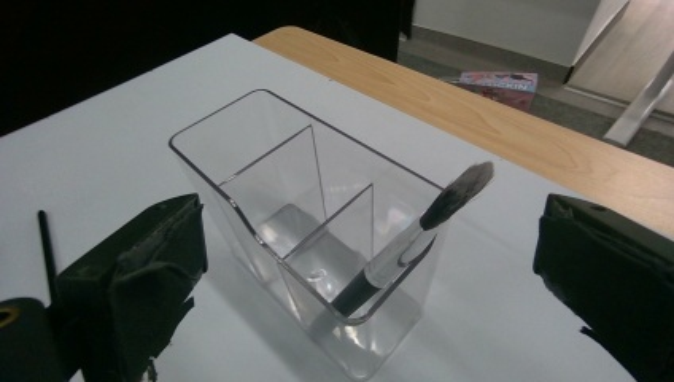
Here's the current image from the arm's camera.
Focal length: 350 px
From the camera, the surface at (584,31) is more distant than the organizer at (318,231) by 1103 mm.
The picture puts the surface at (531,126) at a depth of 335 mm.
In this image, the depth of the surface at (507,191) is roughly 258 mm.
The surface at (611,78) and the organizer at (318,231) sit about 1738 mm from each other.
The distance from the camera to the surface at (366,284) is 143 mm.
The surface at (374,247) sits 199 mm from the camera.
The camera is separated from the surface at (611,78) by 1388 mm.
